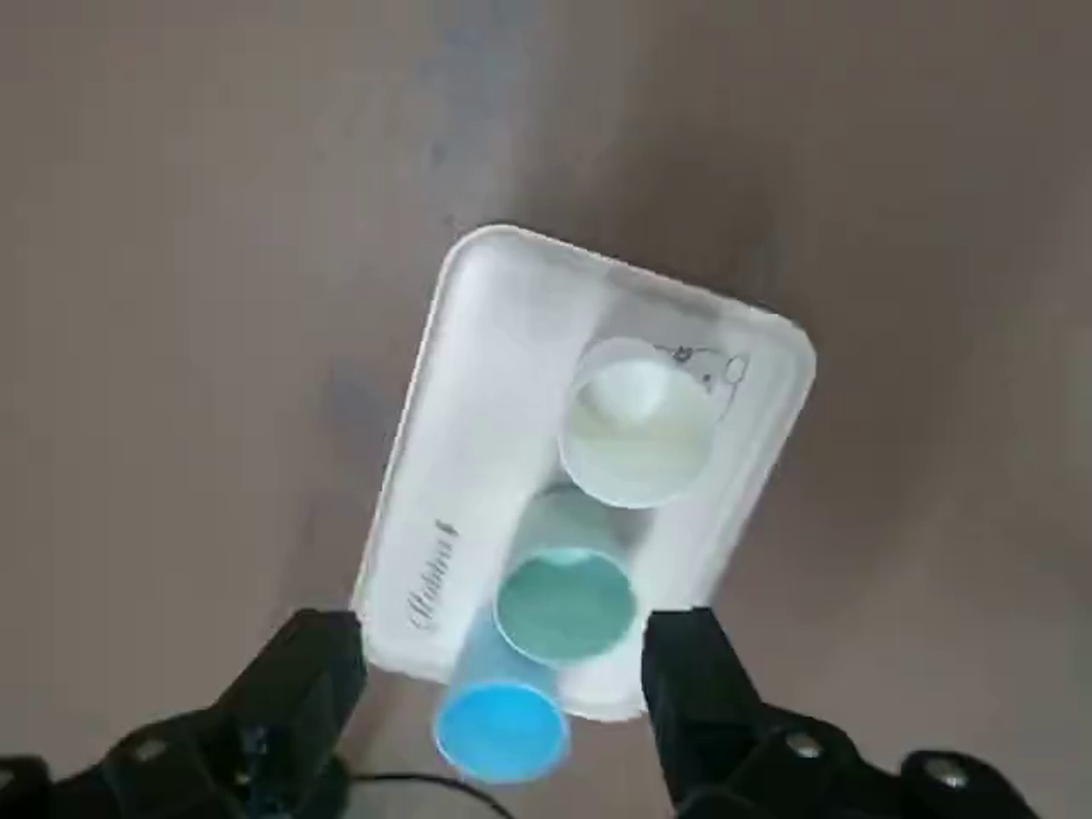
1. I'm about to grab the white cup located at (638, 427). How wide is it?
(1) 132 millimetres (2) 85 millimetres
2
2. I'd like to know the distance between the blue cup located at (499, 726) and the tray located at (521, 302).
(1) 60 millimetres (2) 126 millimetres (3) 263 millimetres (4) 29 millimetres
3
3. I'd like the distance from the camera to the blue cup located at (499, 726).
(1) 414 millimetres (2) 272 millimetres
1
